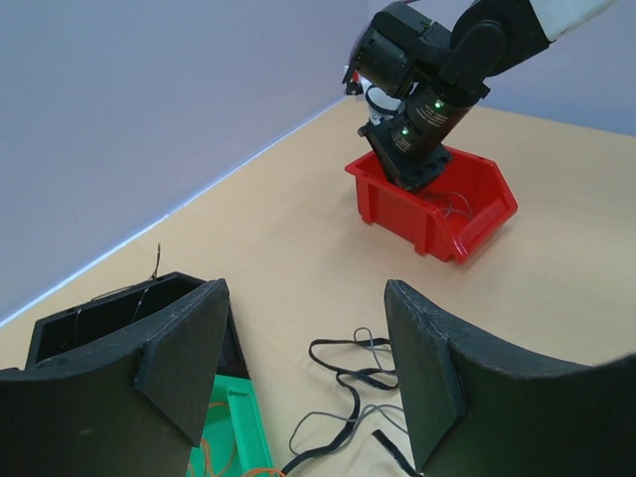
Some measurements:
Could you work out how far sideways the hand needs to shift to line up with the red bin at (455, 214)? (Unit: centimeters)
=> Right 18.7 cm
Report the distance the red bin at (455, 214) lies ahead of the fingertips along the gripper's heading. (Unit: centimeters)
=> 27.5 cm
